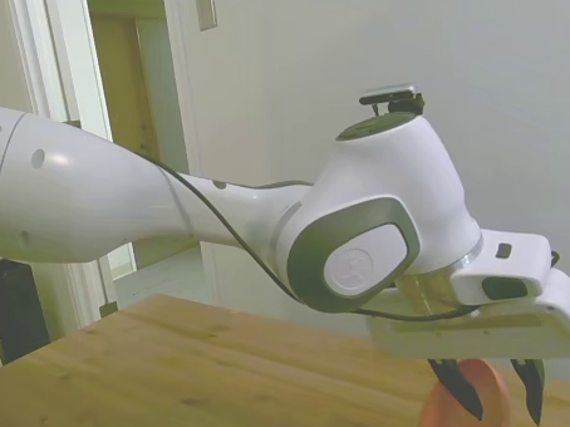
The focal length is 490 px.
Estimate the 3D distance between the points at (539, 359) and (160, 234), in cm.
36.5
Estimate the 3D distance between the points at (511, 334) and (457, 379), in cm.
9.7
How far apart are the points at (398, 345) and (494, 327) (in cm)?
10.2
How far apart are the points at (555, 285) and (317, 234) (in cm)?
20.3
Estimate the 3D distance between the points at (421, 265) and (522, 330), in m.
0.110
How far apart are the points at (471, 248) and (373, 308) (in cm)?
12.7
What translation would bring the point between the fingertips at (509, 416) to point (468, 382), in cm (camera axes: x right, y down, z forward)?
-3.7, -3.2, 1.1
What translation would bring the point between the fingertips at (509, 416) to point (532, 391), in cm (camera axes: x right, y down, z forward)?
-0.4, -4.1, -4.7
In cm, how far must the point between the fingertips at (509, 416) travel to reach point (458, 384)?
6.2
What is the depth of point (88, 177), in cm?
33.9
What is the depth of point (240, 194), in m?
0.489
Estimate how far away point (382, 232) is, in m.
0.379
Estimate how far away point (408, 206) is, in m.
0.395
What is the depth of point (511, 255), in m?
0.411
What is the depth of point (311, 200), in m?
0.403
